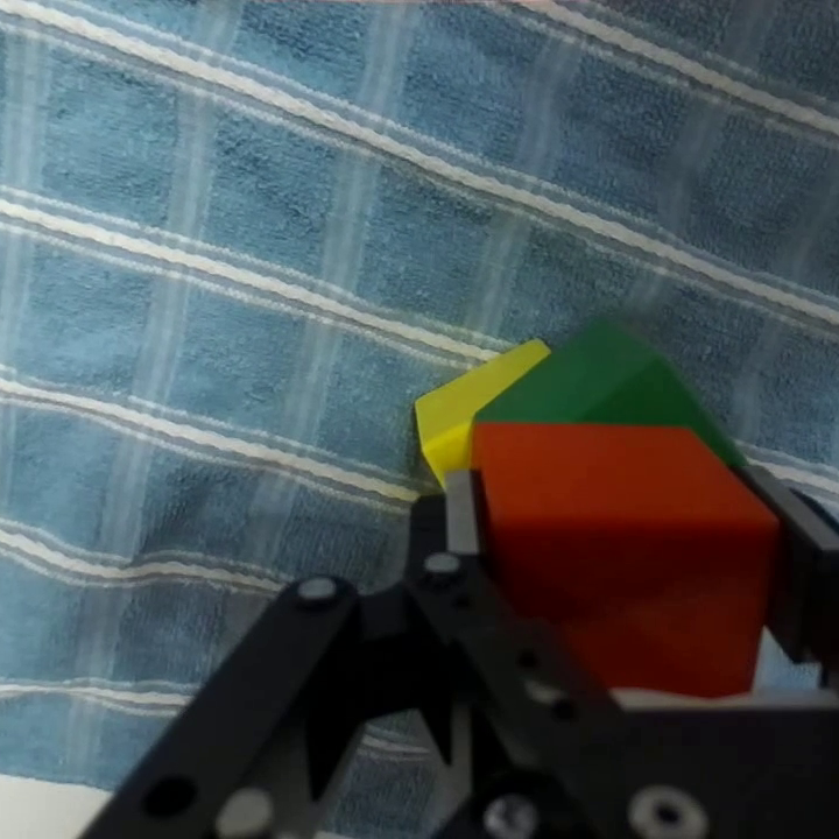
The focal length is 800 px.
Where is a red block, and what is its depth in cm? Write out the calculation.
Location: (630, 528)
Endpoints: (494, 554), (773, 564)
Size in pixels = √((773 - 494)² + (564 - 554)²) = 279 px
Actual size ≈ 4.8 cm
Distance from the camera = focal length × actual size / size in pixels = 800 × 4.8 / 279 = 13.8 cm
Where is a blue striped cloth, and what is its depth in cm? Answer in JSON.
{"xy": [128, 231], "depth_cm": 25.2}
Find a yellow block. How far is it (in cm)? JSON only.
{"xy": [450, 406], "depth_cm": 26.2}
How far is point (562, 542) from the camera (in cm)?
13.7
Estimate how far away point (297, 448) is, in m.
0.28
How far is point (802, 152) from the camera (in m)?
0.26
